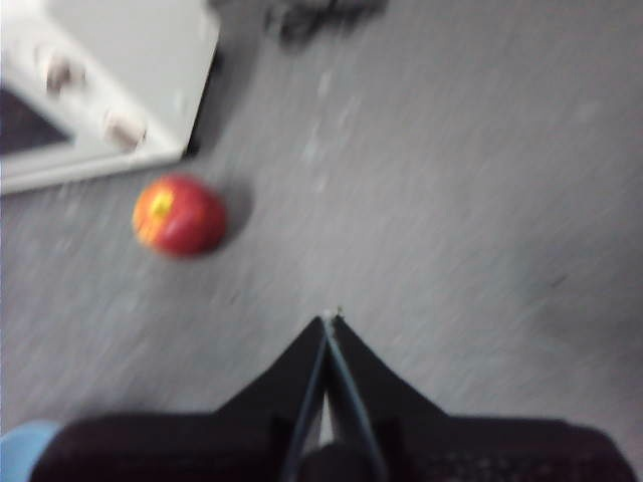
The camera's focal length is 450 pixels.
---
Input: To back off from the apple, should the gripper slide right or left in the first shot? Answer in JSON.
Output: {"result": "right"}
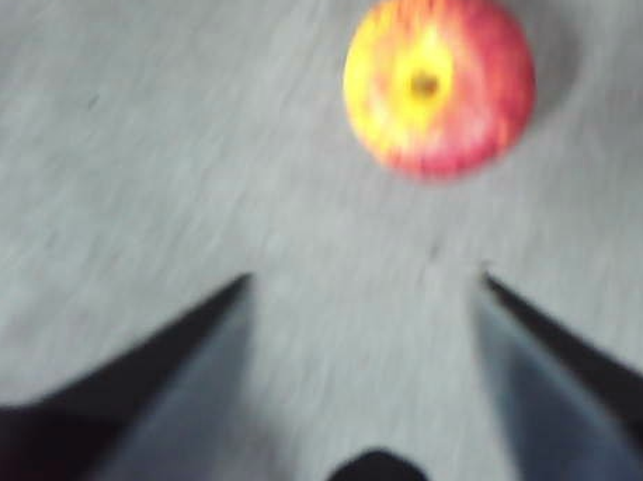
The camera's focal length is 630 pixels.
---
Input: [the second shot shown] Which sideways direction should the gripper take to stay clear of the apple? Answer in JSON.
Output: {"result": "left"}
